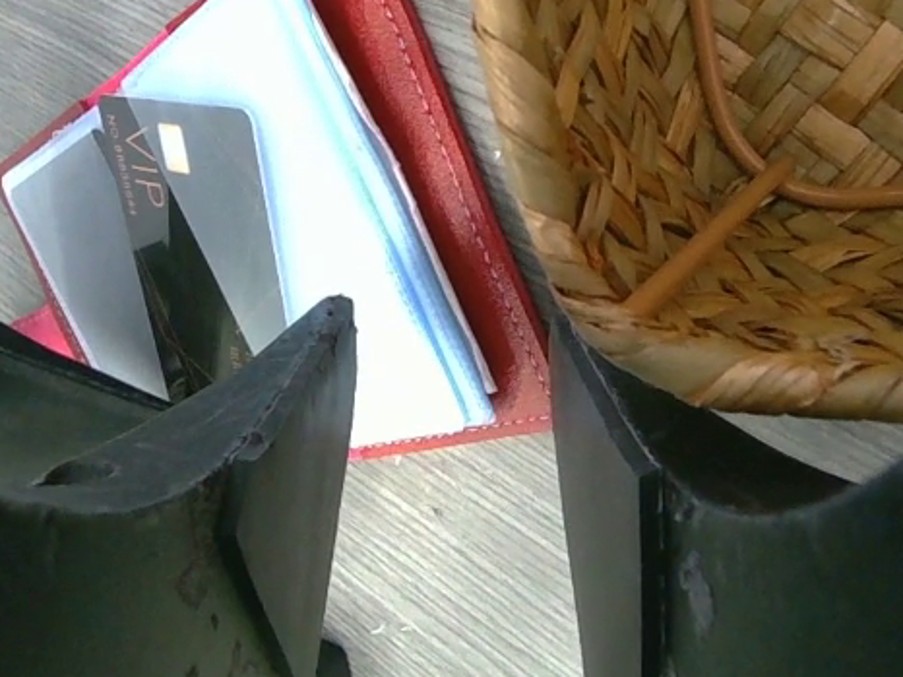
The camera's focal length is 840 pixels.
In this image, how far are the gripper's fingertips from the red holder near x=407, y=88? 0.043 m
how far the black card near x=194, y=233 from gripper fingers 0.072 m
In 3D, how far are the fingertips from the woven brown divided tray near x=902, y=49? 0.083 m
